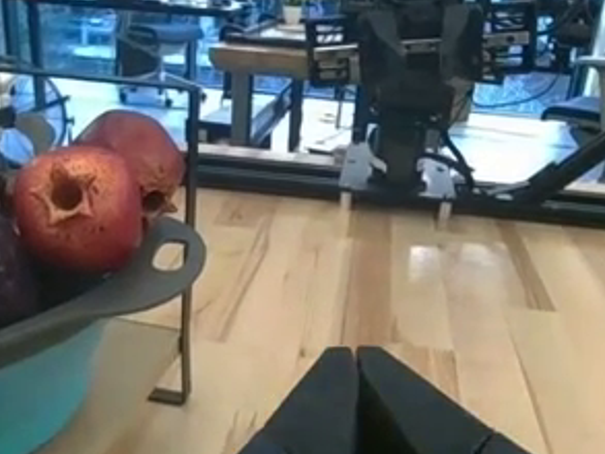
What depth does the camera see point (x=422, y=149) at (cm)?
approx. 72.6 centimeters
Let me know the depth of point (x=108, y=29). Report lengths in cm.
approx. 428.4 centimeters
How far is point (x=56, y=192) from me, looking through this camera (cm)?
approx. 25.1 centimeters
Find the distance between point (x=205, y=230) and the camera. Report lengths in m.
approx. 0.635 meters
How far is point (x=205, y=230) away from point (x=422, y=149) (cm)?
approx. 25.4 centimeters
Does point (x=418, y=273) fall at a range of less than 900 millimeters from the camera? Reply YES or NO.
YES
